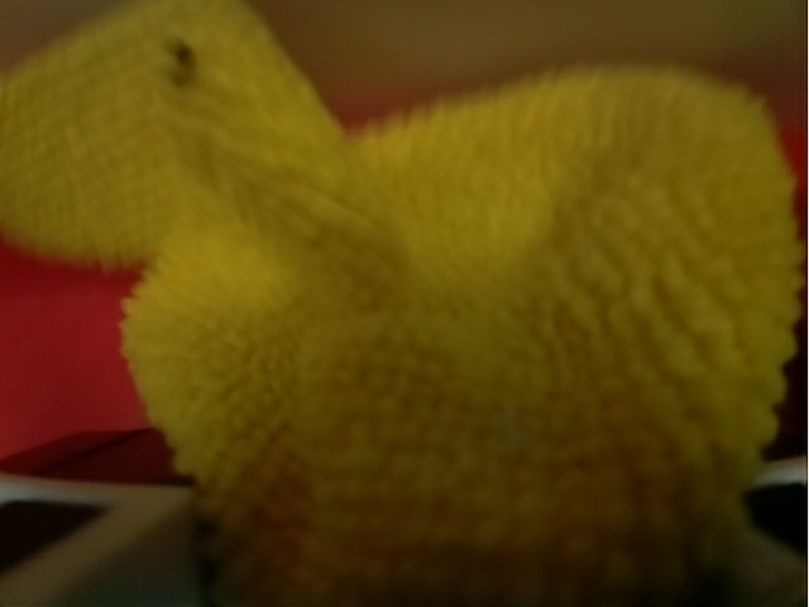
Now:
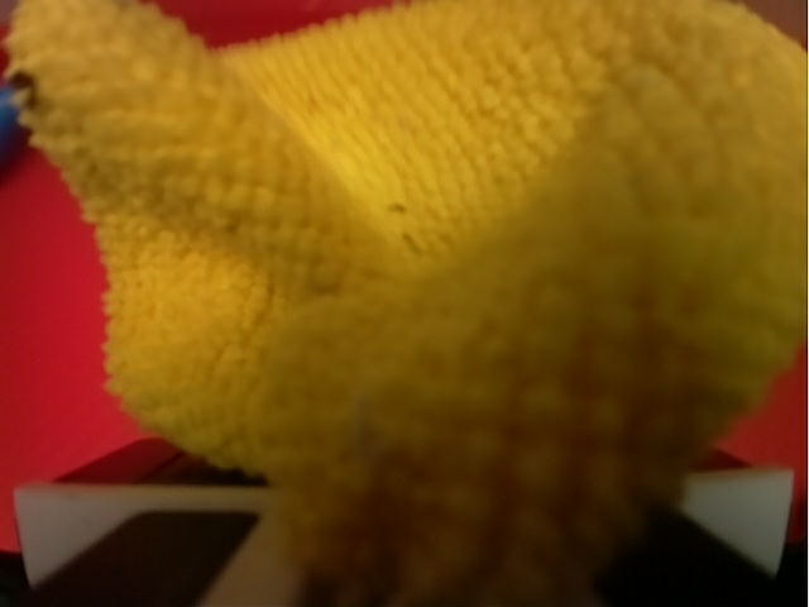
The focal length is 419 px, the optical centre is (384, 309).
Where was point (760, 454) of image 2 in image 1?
out of view
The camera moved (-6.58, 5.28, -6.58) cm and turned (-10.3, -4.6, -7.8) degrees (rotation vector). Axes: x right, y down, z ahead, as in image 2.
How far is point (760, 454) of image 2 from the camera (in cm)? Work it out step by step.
Same point in image 1: out of view, so can't triangulate
Depth ≈ 13.2 cm
